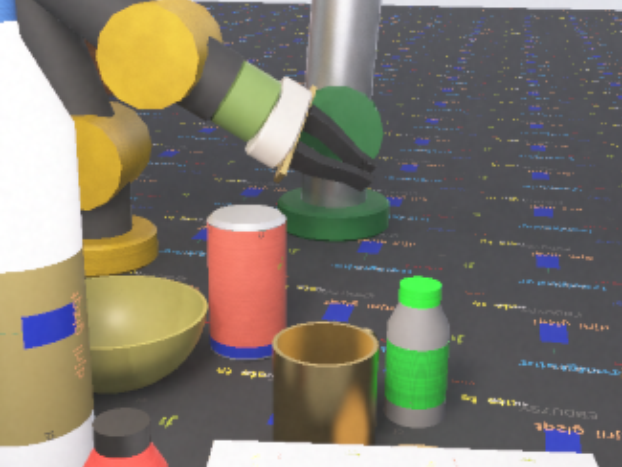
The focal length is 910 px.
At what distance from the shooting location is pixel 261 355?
76.9 centimetres

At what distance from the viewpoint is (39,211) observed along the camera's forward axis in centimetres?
53.0

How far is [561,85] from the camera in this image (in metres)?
2.27

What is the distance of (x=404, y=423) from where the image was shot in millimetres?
674

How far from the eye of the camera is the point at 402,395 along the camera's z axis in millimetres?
668

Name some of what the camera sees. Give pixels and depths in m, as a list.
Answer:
- can [245, 280]: 0.745 m
